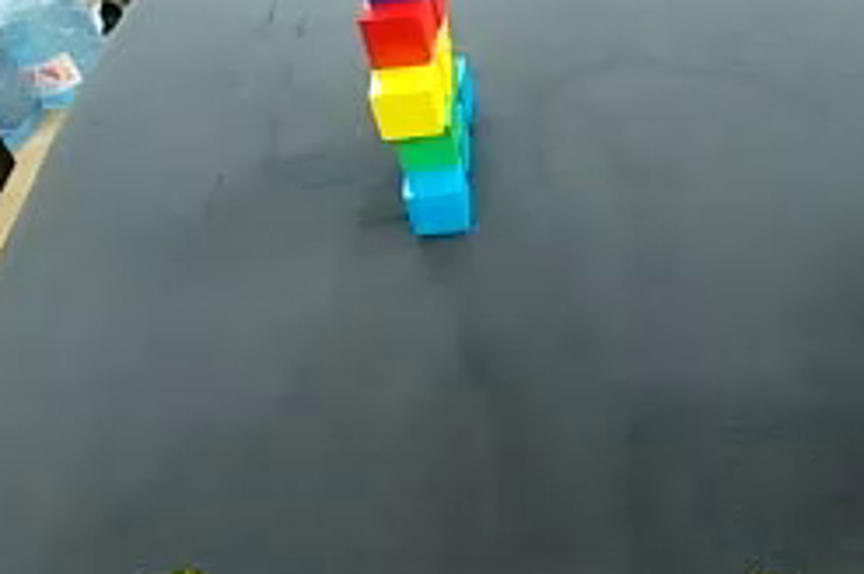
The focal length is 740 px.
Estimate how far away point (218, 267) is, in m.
0.416
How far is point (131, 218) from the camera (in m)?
0.458
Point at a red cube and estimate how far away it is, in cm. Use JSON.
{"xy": [393, 26], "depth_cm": 32.6}
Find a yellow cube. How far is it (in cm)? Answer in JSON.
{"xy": [411, 96], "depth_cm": 34.0}
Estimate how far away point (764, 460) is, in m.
0.298
